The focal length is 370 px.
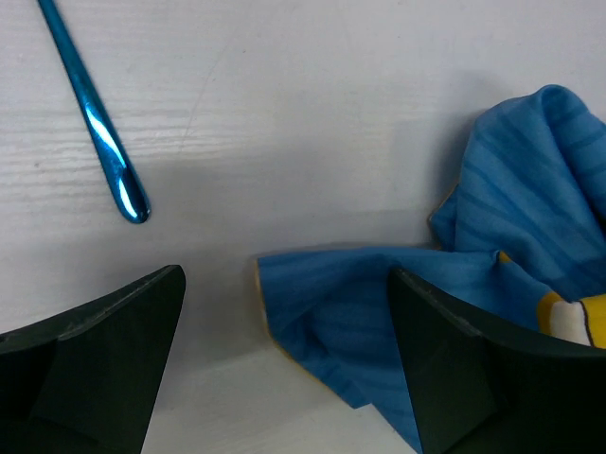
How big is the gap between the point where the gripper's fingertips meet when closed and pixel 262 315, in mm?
28

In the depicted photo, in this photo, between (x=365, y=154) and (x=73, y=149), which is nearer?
(x=73, y=149)

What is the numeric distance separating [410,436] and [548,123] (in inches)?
5.82

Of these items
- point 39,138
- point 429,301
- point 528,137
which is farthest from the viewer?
point 528,137

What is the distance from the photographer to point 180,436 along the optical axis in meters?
0.160

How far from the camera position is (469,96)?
188mm

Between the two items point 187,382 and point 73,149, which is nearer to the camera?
point 73,149

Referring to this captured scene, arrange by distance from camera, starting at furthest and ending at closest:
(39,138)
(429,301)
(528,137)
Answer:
(528,137) → (39,138) → (429,301)

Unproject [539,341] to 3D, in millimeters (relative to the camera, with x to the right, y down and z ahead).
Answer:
(48, 22, 74)

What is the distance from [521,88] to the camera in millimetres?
198

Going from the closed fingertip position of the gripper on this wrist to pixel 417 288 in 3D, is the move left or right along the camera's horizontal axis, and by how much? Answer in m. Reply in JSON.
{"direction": "right", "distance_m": 0.043}

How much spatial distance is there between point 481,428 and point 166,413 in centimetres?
13.0

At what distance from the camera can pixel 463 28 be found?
181 mm

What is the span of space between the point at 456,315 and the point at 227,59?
12.6cm

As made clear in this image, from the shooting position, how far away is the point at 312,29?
157 millimetres

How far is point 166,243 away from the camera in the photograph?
14.8 cm

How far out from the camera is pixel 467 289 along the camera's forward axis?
0.153 meters

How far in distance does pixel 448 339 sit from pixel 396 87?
12.6 centimetres

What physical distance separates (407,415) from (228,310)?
0.088 meters

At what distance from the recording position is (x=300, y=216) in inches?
6.53

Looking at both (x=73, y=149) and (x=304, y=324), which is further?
(x=304, y=324)

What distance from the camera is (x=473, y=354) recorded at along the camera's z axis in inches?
3.05

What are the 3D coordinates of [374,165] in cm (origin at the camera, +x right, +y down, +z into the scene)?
(3.5, -3.2, 17.5)

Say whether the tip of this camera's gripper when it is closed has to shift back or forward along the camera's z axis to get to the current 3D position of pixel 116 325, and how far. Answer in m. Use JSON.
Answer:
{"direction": "back", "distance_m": 0.053}

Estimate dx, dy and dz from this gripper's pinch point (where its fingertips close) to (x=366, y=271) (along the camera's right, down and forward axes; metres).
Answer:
(0.033, -0.001, 0.001)

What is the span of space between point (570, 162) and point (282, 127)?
0.404ft

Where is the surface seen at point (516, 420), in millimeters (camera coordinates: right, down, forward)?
(38, 33, 64)
